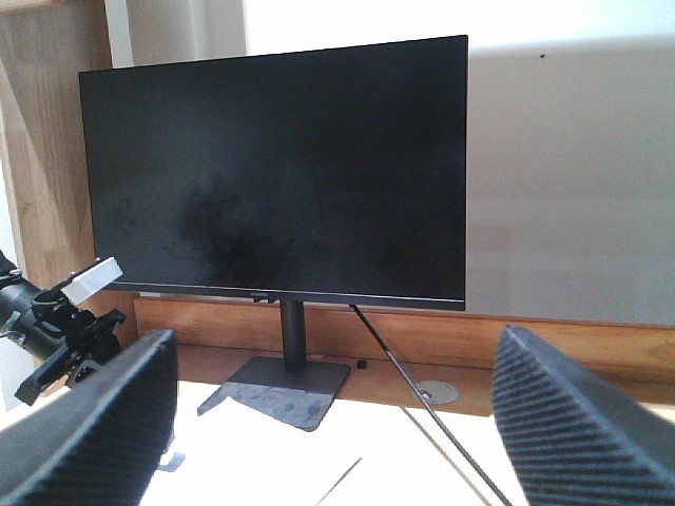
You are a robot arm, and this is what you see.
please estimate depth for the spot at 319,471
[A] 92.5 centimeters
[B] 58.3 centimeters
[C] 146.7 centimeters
B
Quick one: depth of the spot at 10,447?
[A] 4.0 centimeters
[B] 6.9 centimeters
B
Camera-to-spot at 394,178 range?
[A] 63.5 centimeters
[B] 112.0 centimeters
A
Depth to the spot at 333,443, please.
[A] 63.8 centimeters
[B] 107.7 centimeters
A
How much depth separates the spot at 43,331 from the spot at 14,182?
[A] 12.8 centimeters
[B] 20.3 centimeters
B
